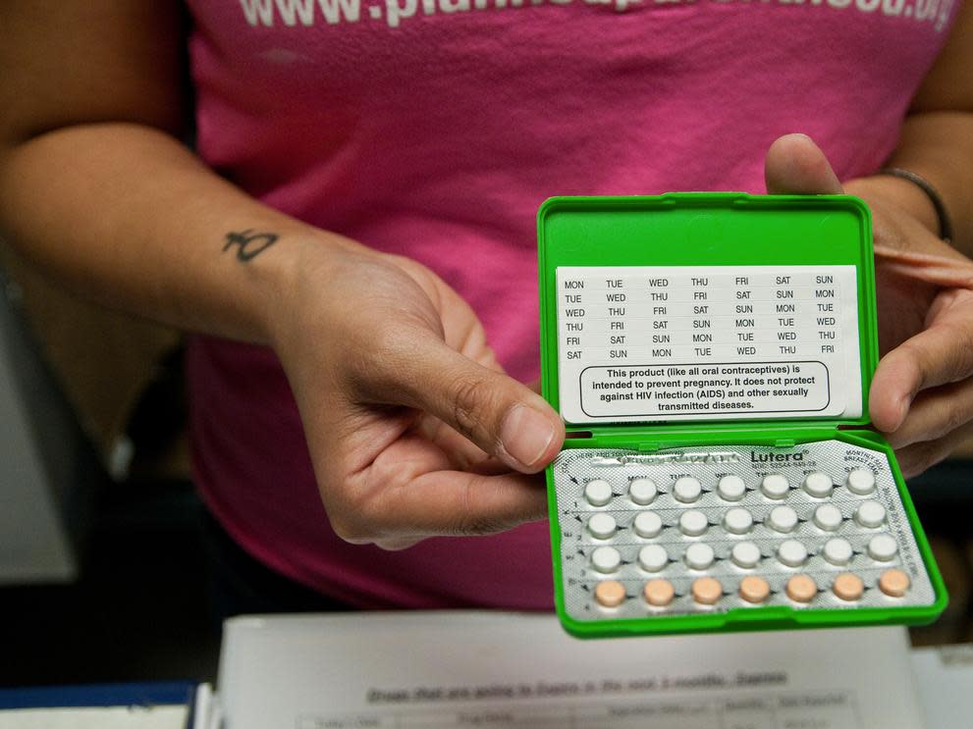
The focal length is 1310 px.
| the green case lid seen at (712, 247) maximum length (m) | 0.080 |
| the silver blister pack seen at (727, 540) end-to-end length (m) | 0.079 |
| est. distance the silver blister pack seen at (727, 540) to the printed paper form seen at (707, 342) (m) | 0.046 |
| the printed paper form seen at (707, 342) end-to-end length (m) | 0.070 |
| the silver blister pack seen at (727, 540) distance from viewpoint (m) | 0.296 |
